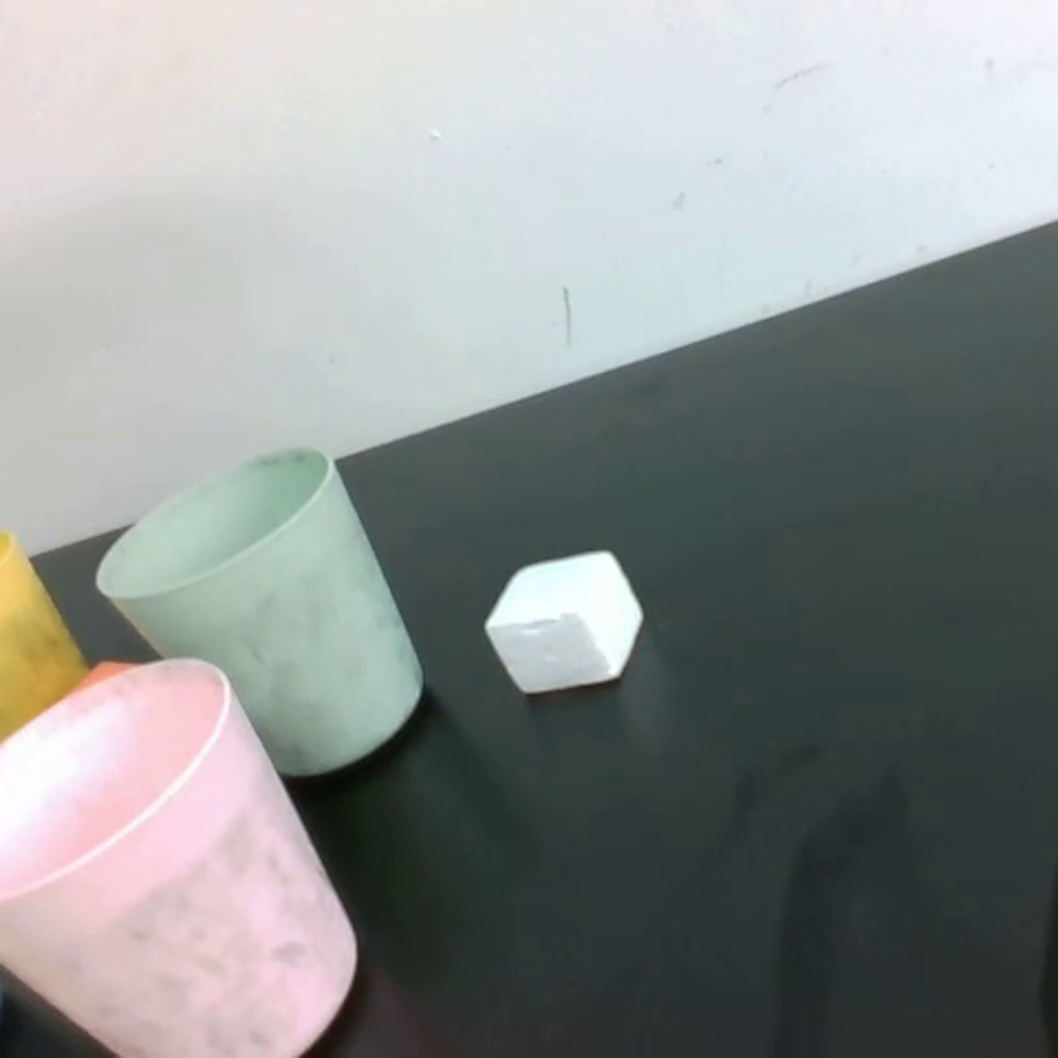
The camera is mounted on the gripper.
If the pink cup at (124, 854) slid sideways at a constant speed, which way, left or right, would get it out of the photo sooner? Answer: left
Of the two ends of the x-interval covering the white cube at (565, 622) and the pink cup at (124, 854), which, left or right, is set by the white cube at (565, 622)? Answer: right
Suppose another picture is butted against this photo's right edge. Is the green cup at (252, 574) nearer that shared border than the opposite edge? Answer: no
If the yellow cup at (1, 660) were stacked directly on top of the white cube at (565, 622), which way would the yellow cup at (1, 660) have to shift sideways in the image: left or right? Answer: right
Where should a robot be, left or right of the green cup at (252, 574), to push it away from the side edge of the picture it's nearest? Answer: left
